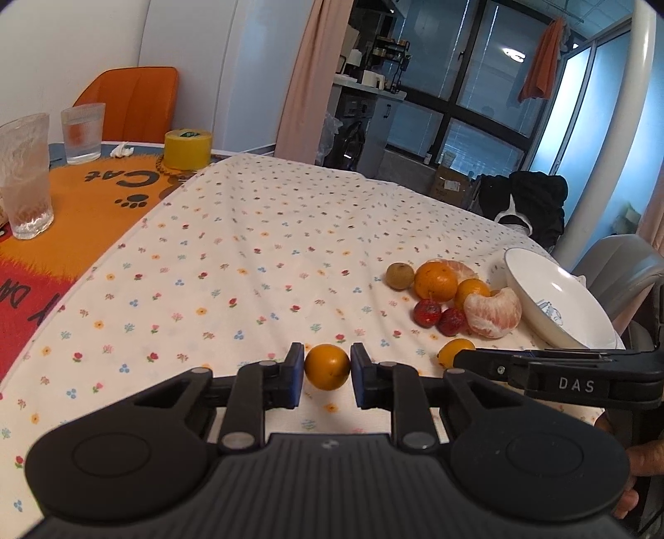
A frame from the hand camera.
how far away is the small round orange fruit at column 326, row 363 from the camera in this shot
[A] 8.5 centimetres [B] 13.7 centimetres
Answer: [B] 13.7 centimetres
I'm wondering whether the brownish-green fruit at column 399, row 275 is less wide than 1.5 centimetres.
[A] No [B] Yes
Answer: [A] No
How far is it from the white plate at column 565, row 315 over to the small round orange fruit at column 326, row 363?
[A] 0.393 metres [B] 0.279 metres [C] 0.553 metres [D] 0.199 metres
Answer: [A] 0.393 metres
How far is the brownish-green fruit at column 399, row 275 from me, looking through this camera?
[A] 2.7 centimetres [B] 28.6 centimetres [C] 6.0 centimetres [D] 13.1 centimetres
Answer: [B] 28.6 centimetres
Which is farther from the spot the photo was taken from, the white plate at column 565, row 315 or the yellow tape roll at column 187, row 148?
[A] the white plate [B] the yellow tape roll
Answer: [B] the yellow tape roll
